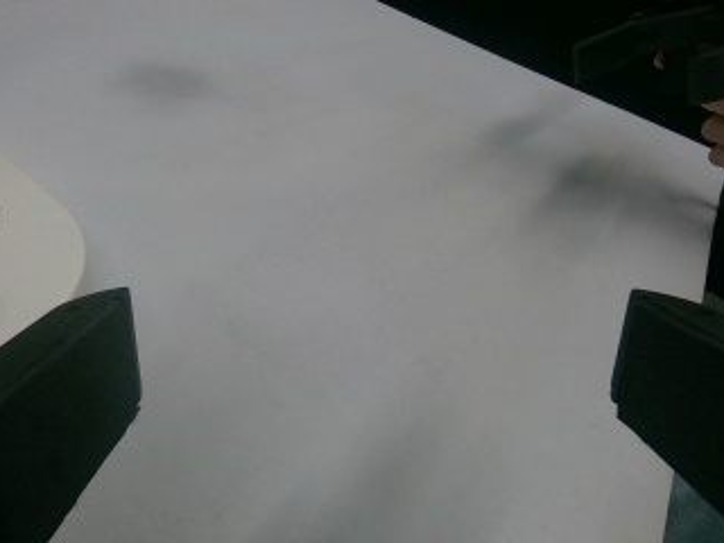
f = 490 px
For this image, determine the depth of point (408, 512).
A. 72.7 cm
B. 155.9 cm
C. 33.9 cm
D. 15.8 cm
D
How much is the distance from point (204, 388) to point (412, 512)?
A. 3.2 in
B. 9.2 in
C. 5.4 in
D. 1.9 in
A
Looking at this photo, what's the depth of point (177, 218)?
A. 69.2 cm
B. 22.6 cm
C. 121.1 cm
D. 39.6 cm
B
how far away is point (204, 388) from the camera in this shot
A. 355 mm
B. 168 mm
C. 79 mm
B
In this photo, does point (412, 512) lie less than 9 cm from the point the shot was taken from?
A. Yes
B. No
B
